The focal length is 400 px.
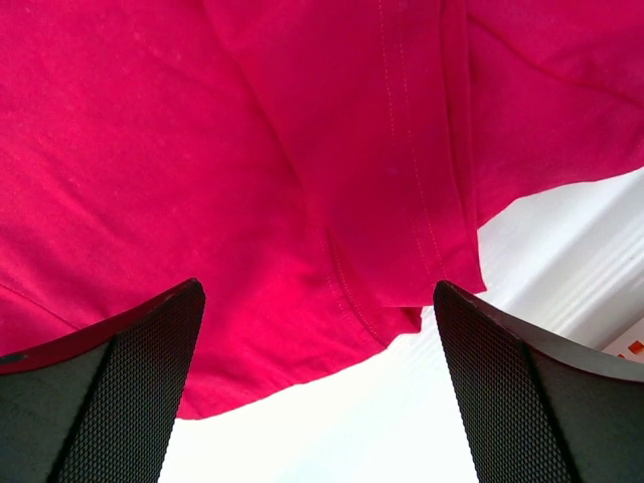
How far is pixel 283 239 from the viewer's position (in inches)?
7.53

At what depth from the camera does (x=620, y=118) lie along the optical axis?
0.478 feet

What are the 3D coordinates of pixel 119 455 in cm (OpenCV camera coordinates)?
(-4.7, 5.0, 9.0)

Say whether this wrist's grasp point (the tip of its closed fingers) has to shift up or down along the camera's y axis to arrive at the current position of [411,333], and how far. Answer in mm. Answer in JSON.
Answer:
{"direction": "down", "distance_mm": 30}

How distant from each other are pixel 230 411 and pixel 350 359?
83 millimetres

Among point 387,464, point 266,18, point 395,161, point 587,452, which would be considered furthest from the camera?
point 387,464

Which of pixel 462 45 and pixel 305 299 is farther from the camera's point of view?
pixel 305 299

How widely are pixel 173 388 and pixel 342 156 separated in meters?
0.108

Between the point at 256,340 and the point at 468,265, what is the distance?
0.116 metres

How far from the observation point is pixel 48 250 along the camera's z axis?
0.190m

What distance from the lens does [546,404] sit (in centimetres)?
7.7

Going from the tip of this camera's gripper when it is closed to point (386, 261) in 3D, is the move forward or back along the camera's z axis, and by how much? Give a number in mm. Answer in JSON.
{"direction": "forward", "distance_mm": 33}

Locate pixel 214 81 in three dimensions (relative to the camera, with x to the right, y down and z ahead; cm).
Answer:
(-4.6, -6.7, 16.4)

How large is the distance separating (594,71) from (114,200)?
0.686 ft

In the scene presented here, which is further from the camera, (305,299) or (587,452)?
(305,299)

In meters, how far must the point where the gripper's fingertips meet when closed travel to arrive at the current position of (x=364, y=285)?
0.046

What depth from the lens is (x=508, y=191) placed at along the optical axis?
0.170 metres

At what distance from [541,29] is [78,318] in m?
0.248

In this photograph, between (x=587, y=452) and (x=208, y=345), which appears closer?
(x=587, y=452)

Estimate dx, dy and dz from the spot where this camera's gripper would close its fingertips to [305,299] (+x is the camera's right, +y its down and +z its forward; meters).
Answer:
(-0.006, 0.012, 0.052)

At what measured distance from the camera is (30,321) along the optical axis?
0.201 m

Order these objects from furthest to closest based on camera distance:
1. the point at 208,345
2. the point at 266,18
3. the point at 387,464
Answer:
the point at 387,464
the point at 208,345
the point at 266,18

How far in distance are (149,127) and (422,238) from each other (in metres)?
0.131

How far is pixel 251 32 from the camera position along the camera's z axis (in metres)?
0.149

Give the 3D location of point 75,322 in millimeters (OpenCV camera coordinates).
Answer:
(-128, 42, 201)

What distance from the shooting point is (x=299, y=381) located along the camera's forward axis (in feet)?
0.726

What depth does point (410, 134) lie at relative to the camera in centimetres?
16.3
